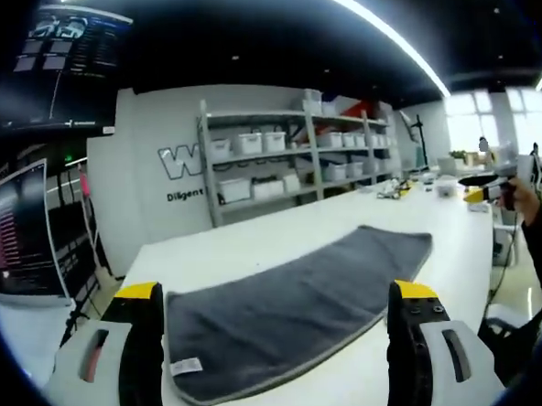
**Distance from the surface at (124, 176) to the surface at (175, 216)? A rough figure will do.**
0.9 metres

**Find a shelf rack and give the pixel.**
(298, 159)

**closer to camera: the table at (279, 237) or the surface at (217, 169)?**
The table at (279, 237)

